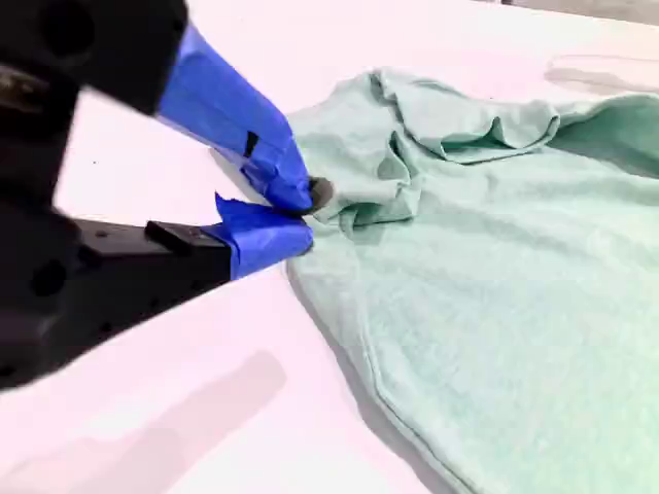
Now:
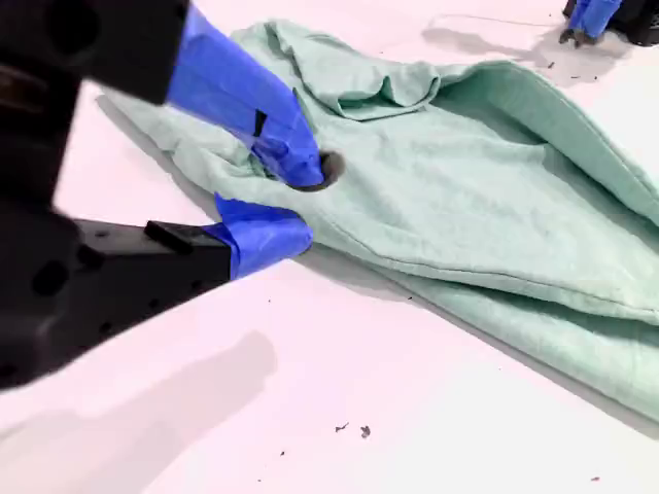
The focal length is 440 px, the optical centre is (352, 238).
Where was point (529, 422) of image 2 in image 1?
out of view
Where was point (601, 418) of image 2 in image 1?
out of view
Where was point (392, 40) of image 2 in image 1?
[510, 85]
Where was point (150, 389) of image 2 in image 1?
[244, 475]
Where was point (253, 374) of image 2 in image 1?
[357, 470]
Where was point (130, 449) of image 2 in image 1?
out of view
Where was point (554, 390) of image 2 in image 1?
out of view
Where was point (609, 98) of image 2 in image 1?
out of view
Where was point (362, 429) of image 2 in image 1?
out of view
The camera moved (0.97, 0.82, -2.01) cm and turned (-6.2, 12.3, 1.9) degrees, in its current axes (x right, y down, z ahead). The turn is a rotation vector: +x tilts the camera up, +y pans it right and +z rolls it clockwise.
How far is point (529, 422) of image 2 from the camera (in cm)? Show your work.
Match in image 1: out of view, so can't triangulate
Depth by eye ≈ 15.7 cm
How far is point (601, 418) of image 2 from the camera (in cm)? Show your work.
Match in image 1: out of view, so can't triangulate
Depth by eye ≈ 16.0 cm
